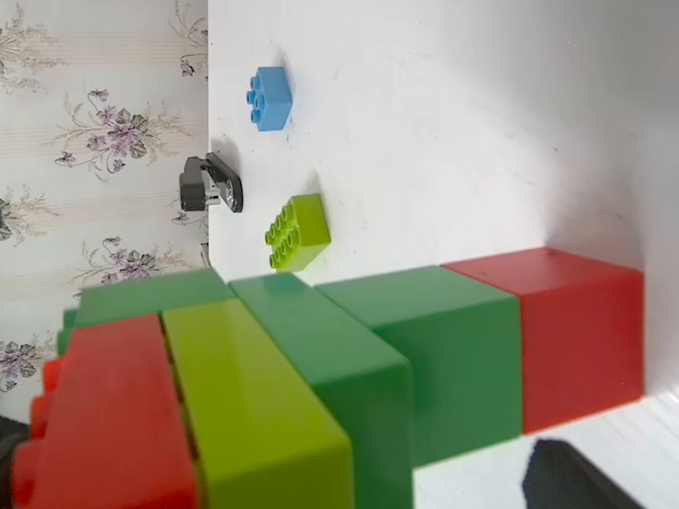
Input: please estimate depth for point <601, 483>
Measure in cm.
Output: About 9.1 centimetres.
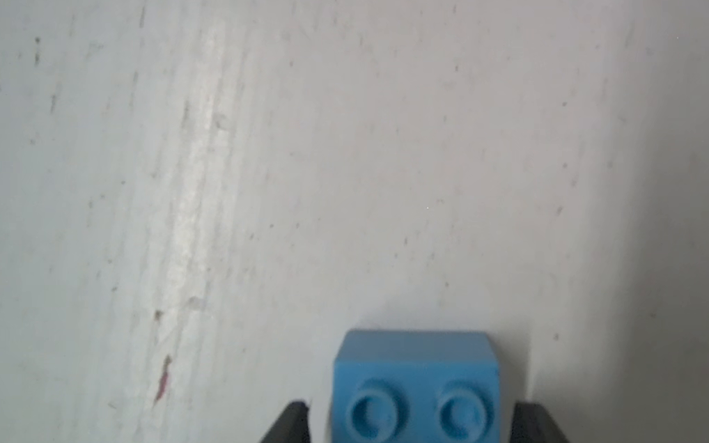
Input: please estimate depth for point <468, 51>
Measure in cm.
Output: About 10.6 centimetres.
